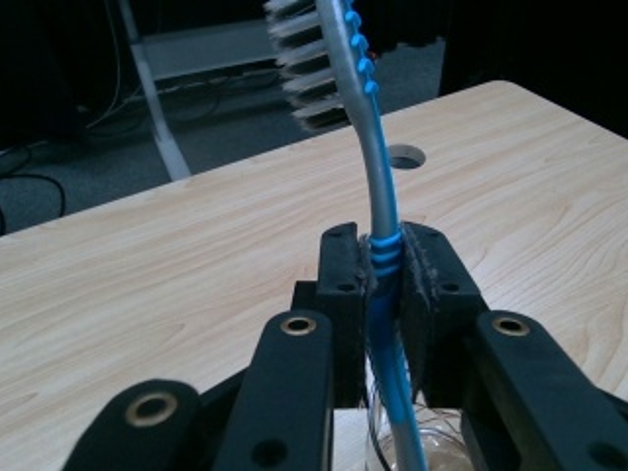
> What distance is the point at column 55, row 185 from the camera at?
approximately 153 cm
> What distance is the point at column 83, row 40 from the camera at?
approximately 158 cm
> What distance is the point at column 52, row 114 from the camera at?
approximately 150 cm
> What distance is the point at column 258, row 126 from the camera at?
approximately 177 cm
> What distance is the point at column 289, row 330 from the camera at?
approximately 7 cm
> What distance is the point at column 154, row 112 from the camera at?
approximately 157 cm
